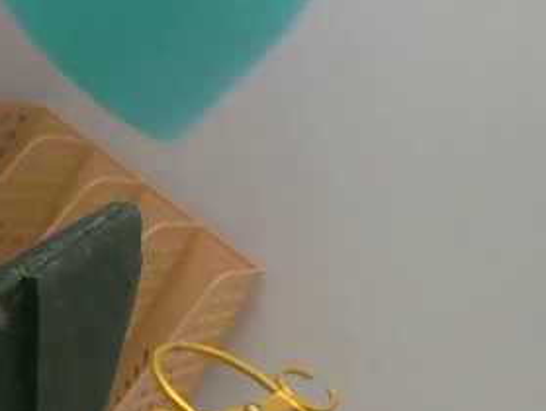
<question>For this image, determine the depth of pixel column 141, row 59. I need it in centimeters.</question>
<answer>22.6 centimeters</answer>
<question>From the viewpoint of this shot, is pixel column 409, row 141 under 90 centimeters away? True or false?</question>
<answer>true</answer>
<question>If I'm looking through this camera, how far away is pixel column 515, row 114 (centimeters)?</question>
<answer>66.5 centimeters</answer>
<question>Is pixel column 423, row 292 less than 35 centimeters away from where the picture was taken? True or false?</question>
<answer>false</answer>
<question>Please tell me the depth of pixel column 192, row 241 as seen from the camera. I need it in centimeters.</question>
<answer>78.2 centimeters</answer>
